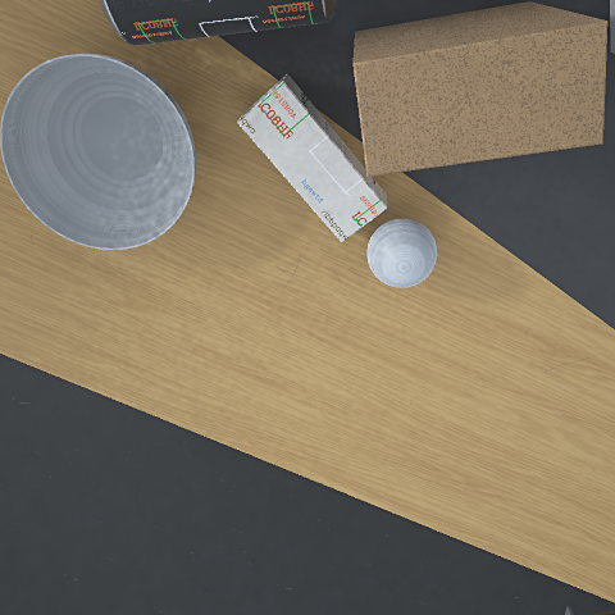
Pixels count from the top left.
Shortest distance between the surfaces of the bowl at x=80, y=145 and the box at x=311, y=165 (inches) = 1.0
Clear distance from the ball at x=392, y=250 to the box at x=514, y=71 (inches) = 2.4
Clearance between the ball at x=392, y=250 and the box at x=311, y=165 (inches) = 0.4
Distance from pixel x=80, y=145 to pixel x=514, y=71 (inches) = 10.7
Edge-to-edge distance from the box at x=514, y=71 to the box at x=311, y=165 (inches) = 0.8
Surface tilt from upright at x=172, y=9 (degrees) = 55
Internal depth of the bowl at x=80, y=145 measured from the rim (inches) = 1.8
